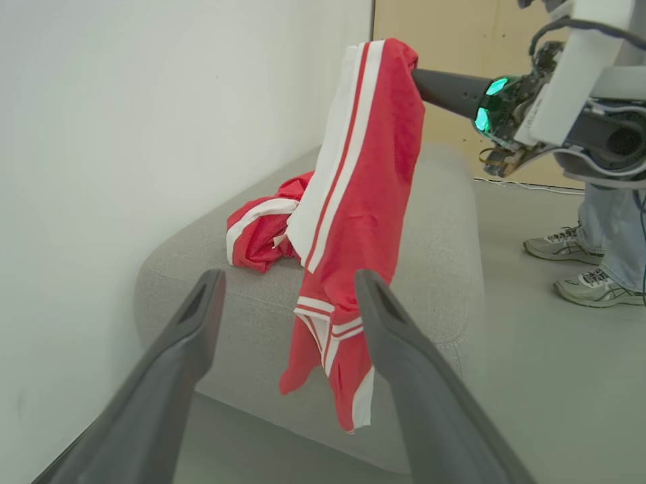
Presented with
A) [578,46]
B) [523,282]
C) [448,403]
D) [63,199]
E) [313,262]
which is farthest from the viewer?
[523,282]

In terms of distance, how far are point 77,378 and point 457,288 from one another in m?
0.617

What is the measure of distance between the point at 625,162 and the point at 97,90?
0.585 m

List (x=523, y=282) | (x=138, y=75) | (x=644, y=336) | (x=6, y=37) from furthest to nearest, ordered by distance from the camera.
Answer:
(x=523, y=282)
(x=644, y=336)
(x=138, y=75)
(x=6, y=37)

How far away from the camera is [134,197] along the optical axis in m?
0.542

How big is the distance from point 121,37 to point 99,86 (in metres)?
0.084

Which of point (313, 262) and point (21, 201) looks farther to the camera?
point (21, 201)

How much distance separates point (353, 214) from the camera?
22.2 cm

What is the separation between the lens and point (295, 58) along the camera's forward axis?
3.121ft

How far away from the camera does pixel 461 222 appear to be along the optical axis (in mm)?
647

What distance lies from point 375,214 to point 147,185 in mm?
492

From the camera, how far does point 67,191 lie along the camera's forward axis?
17.05 inches

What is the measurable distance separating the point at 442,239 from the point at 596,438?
1.600 feet

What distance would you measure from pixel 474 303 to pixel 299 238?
0.324 meters

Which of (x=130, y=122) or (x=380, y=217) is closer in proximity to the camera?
(x=380, y=217)

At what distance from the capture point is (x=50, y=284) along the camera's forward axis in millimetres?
438

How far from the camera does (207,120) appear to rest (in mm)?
668

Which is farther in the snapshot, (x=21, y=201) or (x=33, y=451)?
(x=33, y=451)

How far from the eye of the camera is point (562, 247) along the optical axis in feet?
3.700

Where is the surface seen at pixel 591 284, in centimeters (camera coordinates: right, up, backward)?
(73.7, -11.5, -93.5)

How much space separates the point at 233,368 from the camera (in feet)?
1.554

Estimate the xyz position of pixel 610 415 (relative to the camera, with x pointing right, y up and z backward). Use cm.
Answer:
(56.8, -34.2, -66.6)

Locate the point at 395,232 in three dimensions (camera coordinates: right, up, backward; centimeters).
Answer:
(4.9, 0.6, -22.6)
